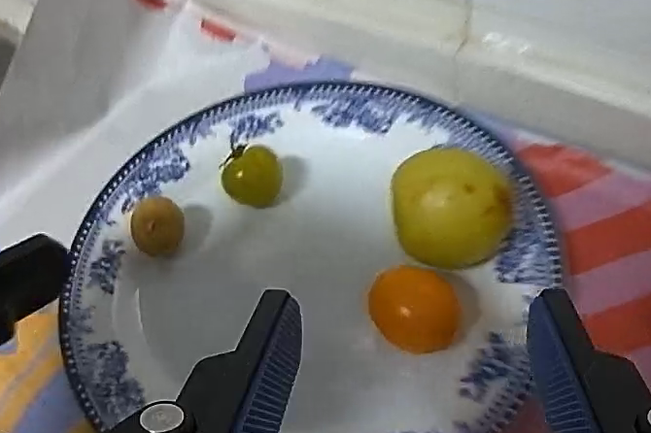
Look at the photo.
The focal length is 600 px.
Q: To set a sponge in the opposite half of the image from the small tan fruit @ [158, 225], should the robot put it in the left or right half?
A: right
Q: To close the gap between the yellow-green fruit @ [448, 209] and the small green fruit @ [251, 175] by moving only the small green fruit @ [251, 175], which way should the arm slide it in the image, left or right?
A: right
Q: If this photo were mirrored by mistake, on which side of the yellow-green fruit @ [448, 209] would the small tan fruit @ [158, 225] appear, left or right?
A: right
